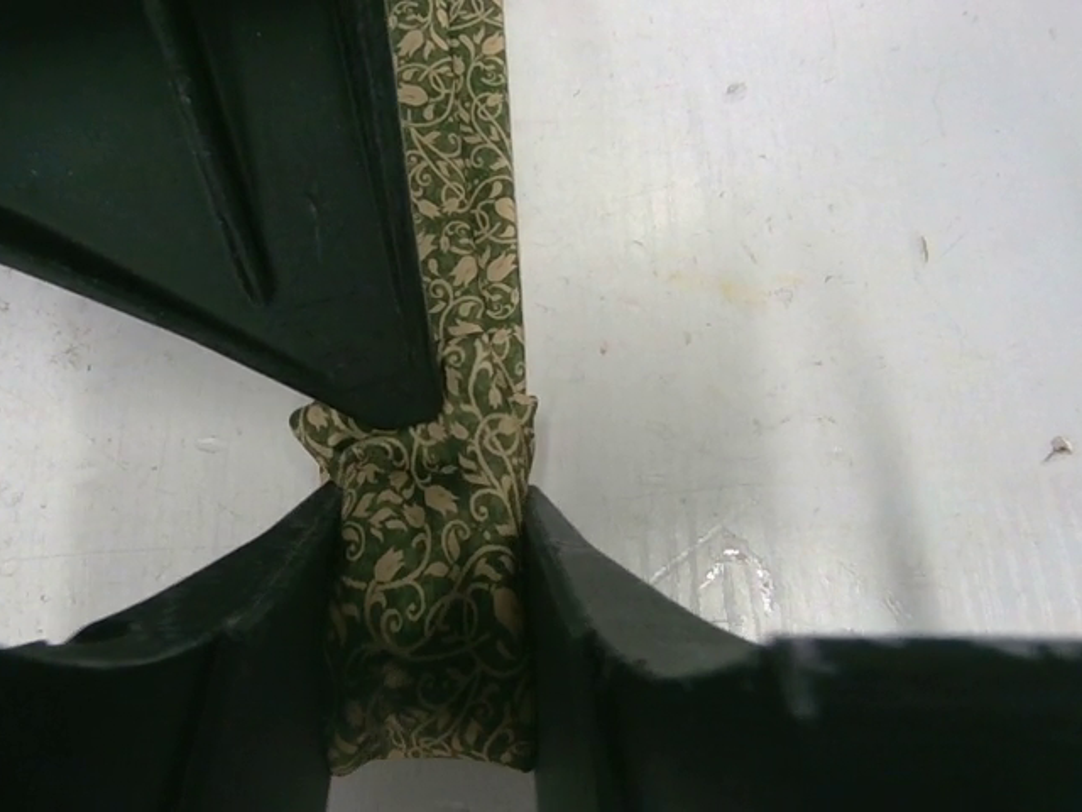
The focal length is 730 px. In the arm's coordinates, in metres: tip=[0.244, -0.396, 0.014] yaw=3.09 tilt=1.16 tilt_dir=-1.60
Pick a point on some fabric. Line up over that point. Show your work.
Fabric: pixel (426, 643)
Spot straight below the gripper: (435, 498)
Offset right in the picture ≈ 0.001 m
Offset up in the picture ≈ -0.028 m
Picture right, in the arm's axes = (cos(yaw), sin(yaw)) = (cos(3.09), sin(3.09)) = (-0.999, 0.052)
Picture up, in the arm's axes = (-sin(yaw), cos(yaw)) = (-0.052, -0.999)
Move = offset right · picture right + offset up · picture up = 0.001 · (-0.999, 0.052) + (-0.028) · (-0.052, -0.999) = (0.000, 0.028) m
Goal = tip + move = (0.244, -0.396) + (0.000, 0.028) = (0.244, -0.368) m
Length of the move = √(0.000² + 0.028²) = 0.028 m
Lined up before moving (within 0.02 m)? 0.028 ≥ 0.02, so no
